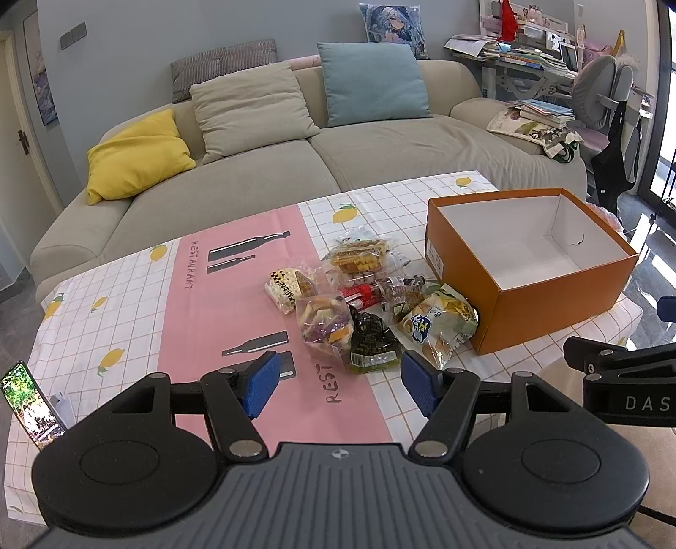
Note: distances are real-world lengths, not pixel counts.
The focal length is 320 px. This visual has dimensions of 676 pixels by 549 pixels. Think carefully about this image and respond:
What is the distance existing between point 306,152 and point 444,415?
99.7cm

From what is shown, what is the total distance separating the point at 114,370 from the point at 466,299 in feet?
1.73

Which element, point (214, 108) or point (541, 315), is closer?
point (541, 315)

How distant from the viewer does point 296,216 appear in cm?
66.0

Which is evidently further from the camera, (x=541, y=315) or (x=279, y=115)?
(x=279, y=115)

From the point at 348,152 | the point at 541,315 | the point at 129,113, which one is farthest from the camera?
the point at 129,113

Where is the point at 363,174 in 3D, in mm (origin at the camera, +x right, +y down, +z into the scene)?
(61, -287, 803)

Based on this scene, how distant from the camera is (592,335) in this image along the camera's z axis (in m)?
0.35

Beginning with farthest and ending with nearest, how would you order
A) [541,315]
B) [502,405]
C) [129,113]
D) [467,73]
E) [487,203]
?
[467,73]
[129,113]
[487,203]
[541,315]
[502,405]

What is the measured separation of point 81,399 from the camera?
0.35 m

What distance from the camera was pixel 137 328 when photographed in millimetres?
458

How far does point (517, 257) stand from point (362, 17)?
1.39 meters

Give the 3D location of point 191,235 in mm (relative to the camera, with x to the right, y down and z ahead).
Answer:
(-345, -108, 667)

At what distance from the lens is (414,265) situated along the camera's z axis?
1.646 ft

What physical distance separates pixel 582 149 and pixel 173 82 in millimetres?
1832

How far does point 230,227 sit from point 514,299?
581mm

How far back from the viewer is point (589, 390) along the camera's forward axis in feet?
0.31

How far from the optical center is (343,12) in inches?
42.56

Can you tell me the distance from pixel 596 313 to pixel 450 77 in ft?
4.48

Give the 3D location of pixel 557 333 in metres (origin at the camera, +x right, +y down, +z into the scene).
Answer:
(0.308, 0.073, 0.364)

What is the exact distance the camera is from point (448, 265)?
1.367 feet

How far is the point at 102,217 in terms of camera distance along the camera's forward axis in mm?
790

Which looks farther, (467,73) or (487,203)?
(467,73)
